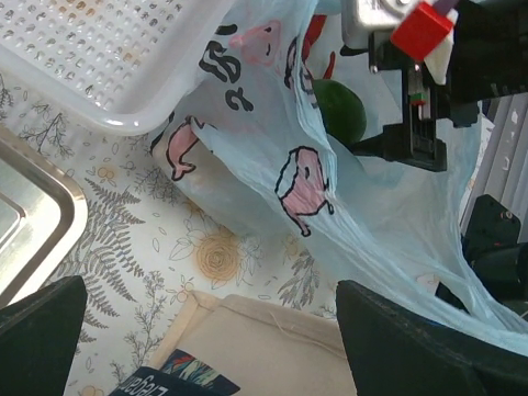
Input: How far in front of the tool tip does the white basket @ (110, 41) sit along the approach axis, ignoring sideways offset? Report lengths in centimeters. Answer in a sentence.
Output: For the fingertips to be even with the white basket @ (110, 41), the arm must advance 29.6cm.
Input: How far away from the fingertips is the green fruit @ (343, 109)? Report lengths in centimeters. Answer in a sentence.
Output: The distance separating the green fruit @ (343, 109) from the fingertips is 26.2cm.
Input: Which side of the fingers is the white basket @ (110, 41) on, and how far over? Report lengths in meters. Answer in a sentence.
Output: The left/right displacement of the white basket @ (110, 41) relative to the tool tip is 0.092m to the left.
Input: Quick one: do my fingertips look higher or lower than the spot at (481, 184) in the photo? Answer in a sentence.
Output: In the photo, the fingertips appear lower than the spot at (481, 184).
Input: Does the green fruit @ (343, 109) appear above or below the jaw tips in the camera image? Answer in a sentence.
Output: In the camera image, the green fruit @ (343, 109) is above the jaw tips.
